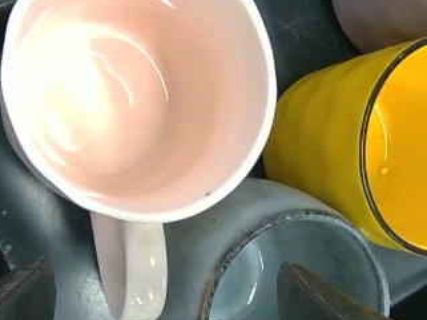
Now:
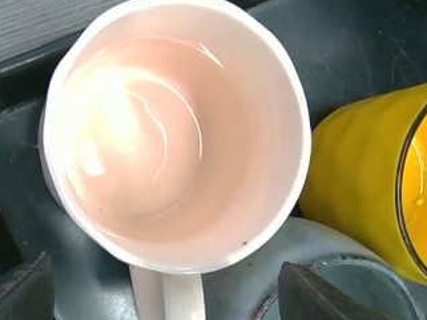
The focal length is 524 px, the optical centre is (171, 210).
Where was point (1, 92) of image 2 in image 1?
out of view
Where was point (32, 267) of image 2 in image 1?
on the gripper
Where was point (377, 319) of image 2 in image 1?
on the gripper
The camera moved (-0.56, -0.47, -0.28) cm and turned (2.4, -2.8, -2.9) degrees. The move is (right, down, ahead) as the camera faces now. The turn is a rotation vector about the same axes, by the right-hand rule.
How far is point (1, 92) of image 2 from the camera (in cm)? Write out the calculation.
In image 1: out of view, so can't triangulate
Estimated depth: about 22.1 cm
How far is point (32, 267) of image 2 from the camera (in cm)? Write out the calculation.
In image 1: it moves with the camera, so can't triangulate
Estimated depth: about 13.3 cm
